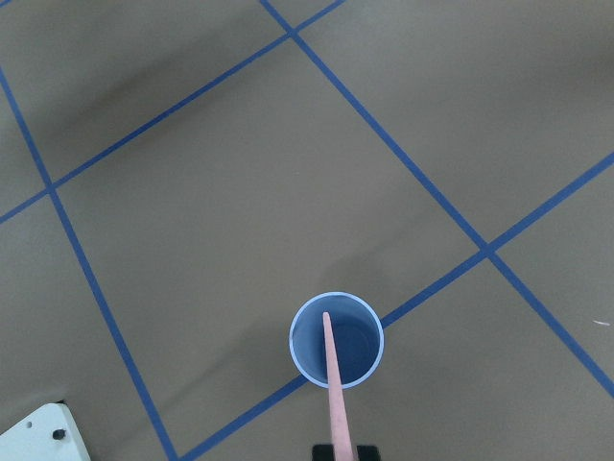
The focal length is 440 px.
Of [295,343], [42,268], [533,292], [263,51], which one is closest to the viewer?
[295,343]

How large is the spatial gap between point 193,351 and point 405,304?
239mm

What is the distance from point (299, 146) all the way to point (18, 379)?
434 millimetres

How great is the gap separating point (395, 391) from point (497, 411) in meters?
0.097

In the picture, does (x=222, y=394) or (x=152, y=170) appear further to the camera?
(x=152, y=170)

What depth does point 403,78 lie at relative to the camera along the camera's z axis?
570 millimetres

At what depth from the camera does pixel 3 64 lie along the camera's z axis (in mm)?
702

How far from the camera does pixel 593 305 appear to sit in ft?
1.450

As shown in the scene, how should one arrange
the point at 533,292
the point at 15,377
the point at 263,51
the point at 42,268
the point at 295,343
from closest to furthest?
the point at 295,343 → the point at 533,292 → the point at 15,377 → the point at 42,268 → the point at 263,51

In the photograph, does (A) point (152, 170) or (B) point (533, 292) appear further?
(A) point (152, 170)

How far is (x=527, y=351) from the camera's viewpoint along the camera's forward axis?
1.438 feet

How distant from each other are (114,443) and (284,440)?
0.186 metres

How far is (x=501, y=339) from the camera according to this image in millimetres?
446

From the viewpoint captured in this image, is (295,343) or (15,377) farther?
(15,377)

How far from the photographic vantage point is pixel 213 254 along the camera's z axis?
1.738 ft

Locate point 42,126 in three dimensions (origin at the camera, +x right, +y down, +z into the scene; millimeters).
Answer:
(-386, -150, 644)

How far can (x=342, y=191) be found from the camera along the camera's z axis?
53.0cm

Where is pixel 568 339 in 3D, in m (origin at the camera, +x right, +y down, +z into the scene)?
(0.256, 0.109, 0.436)

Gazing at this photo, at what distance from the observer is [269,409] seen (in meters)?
0.460

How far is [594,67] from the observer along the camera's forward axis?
0.532 metres

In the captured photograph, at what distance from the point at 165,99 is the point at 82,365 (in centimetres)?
36.2

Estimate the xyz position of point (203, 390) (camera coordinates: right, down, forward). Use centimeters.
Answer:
(-11.2, 17.3, 47.8)

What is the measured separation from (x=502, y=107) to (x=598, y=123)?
10.6cm
